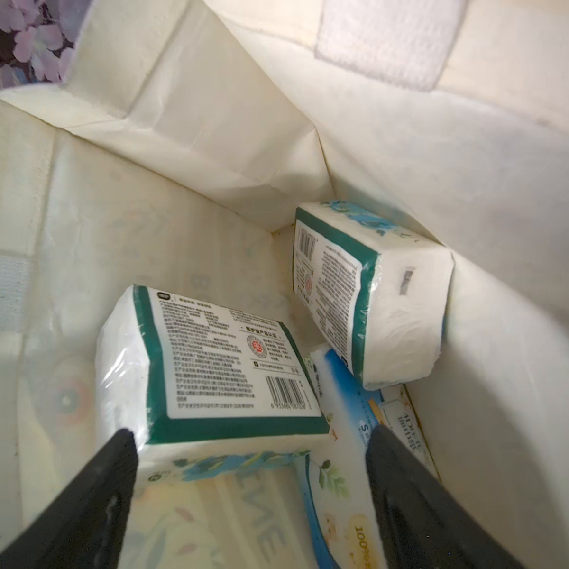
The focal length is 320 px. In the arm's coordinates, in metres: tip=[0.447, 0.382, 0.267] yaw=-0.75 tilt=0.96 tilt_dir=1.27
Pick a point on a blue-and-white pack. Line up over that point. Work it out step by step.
Blue-and-white pack: pixel (345, 443)
Where the gripper would land: (357, 430)
Offset right in the picture ≈ -0.008 m
Offset up in the picture ≈ -0.007 m
Picture right, in the arm's axes = (cos(yaw), sin(yaw)) = (cos(-0.75), sin(-0.75)) = (0.732, -0.682)
Picture up, in the arm's axes = (-sin(yaw), cos(yaw)) = (0.682, 0.732)
Move = offset right × picture right + offset up × picture up = -0.008 × (0.732, -0.682) + (-0.007) × (0.682, 0.732) = (-0.011, 0.000) m
New position = tip + move = (0.447, 0.382) + (-0.011, 0.000) = (0.436, 0.382) m
Distance to move = √((-0.011)² + 0.000²) = 0.011 m
Lined up to begin with (within 0.02 m)? 0.011 < 0.02, so yes
